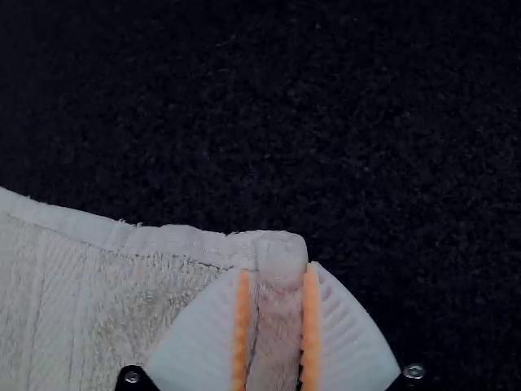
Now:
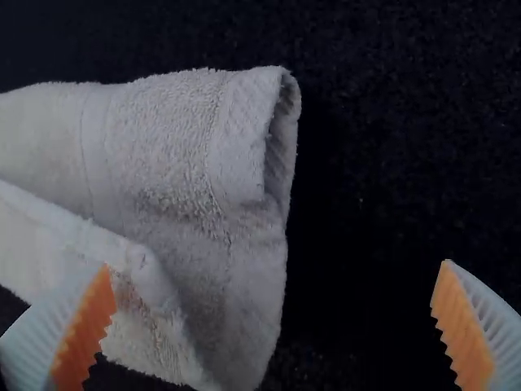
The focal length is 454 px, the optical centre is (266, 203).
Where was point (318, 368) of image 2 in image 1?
out of view
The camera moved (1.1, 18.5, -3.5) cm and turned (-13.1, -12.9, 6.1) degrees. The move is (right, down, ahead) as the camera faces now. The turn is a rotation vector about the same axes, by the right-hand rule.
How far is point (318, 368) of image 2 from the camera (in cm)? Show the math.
In image 1: out of view, so can't triangulate
Estimated depth ≈ 14.2 cm
